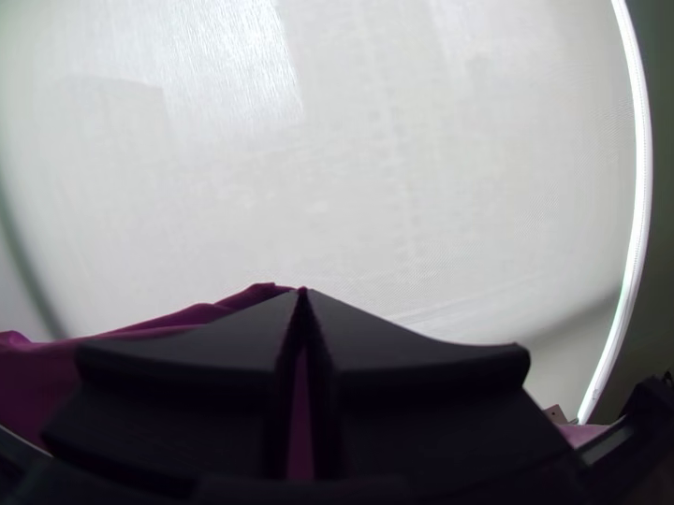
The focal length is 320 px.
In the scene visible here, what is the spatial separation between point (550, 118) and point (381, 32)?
0.303m

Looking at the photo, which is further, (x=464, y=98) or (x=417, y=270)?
(x=417, y=270)

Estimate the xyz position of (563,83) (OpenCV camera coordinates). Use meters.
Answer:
(0.381, -0.255, 0.374)

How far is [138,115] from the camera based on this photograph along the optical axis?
378 mm

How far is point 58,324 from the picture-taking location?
0.538 metres

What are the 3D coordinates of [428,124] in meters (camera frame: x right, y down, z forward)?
(0.129, -0.171, 0.404)

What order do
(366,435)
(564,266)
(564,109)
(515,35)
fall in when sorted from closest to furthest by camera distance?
(366,435), (515,35), (564,109), (564,266)

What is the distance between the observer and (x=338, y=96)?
38.5 centimetres

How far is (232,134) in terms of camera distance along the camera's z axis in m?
0.400

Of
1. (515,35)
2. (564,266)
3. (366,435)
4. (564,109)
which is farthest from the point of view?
(564,266)

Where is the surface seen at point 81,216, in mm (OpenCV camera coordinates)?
(-451, -51, 438)

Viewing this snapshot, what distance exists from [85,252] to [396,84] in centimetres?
60.1

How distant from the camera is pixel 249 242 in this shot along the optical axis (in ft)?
1.538

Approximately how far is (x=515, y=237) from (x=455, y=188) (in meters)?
0.148

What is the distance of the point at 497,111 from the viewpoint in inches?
15.61

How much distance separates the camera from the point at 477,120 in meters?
0.402

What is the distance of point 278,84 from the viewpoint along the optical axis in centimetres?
37.5

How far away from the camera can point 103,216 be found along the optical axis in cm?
44.0

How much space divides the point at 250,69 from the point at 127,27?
225 millimetres

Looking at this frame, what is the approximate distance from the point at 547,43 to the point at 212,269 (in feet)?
2.153

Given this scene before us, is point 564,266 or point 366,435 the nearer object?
point 366,435

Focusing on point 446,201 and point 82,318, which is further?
point 82,318

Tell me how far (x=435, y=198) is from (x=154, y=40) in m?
0.477
